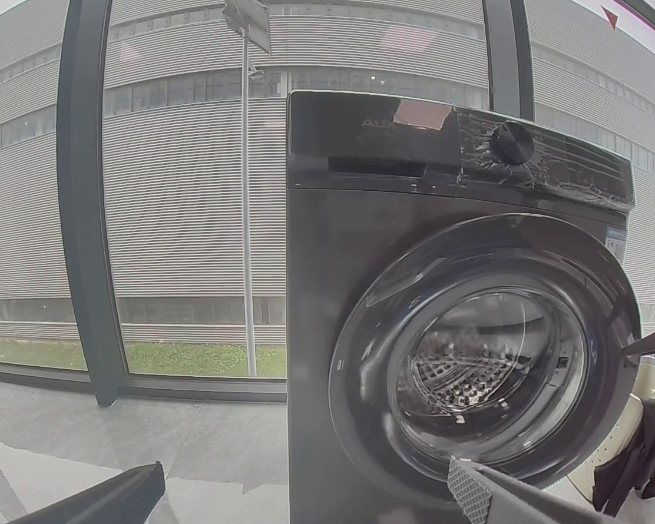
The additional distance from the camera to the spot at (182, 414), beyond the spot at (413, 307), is 545 millimetres.
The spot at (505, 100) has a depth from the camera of 943 millimetres.
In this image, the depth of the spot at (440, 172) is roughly 375 millimetres.
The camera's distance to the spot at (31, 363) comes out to 1006 millimetres.
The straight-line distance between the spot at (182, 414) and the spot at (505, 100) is 1585 millimetres.
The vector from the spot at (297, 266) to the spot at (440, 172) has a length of 215 millimetres.
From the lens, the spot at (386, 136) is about 362 millimetres away.
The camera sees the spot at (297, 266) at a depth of 385 millimetres.
